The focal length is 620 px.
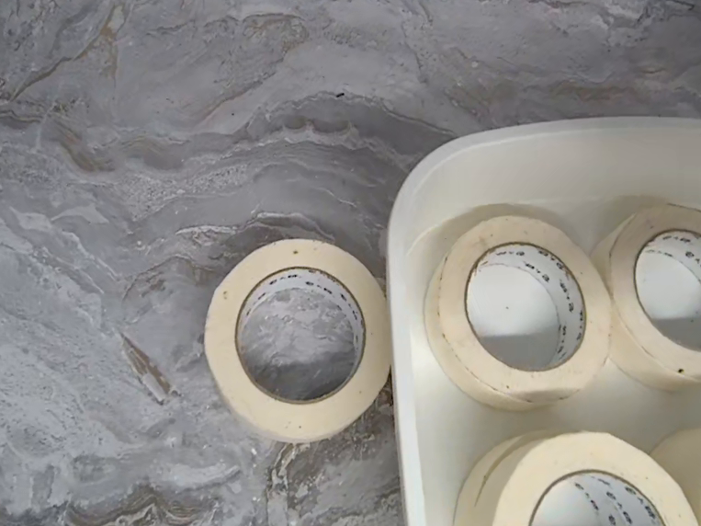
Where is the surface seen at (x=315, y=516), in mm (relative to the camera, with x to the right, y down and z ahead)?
(-22, 142, 377)

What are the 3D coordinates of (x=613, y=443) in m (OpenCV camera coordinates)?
(0.142, 0.091, 0.340)

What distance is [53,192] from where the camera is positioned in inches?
16.76

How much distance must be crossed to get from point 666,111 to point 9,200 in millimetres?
510

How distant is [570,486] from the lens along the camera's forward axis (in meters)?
0.38

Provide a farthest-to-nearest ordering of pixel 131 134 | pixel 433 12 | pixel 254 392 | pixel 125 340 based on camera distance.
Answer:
1. pixel 433 12
2. pixel 131 134
3. pixel 125 340
4. pixel 254 392

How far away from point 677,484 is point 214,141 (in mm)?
367

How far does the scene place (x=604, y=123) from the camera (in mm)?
390

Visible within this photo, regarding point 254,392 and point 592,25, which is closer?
point 254,392

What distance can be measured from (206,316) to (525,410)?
0.705 feet

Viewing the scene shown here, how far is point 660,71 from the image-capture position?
0.53m

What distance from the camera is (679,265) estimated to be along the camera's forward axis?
0.46m

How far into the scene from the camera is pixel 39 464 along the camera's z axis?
0.37 m

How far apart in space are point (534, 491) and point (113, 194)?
1.059 ft

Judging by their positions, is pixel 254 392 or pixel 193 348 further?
pixel 193 348

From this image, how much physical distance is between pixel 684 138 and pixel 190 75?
1.155 ft

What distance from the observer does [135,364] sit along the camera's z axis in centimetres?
39.4

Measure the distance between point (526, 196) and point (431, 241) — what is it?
0.08m

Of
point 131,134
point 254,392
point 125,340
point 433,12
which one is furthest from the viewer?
point 433,12

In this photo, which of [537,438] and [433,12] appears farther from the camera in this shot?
[433,12]

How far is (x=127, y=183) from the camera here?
0.43m

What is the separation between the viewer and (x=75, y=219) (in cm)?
42.1

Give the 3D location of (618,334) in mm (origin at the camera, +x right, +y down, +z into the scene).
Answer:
(175, 42, 408)
